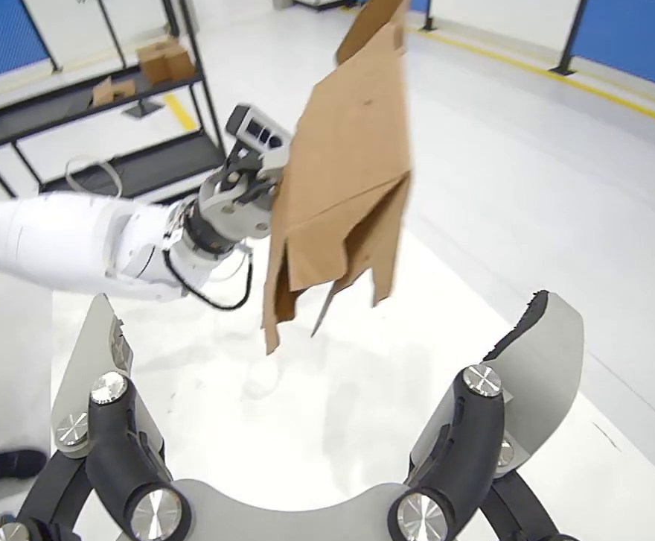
Input: Which is nearer in depth, the spot at pixel [590, 72] or the black metal shelf rack at pixel [71, 62]? Tell me briefly.
Output: The spot at pixel [590, 72].
Input: Can you tell how far the spot at pixel [265, 130] is from the camera? Tell me briefly.
Output: Depth: 0.37 m.
Input: Find the depth of the spot at pixel [262, 263]. Tell me briefly.
Output: It's roughly 0.59 m from the lens.
Input: Report the point-to-point distance between the black metal shelf rack at pixel [71, 62] and the spot at pixel [499, 1]. Tell me briefly.
Output: Estimated: 3.69 m.
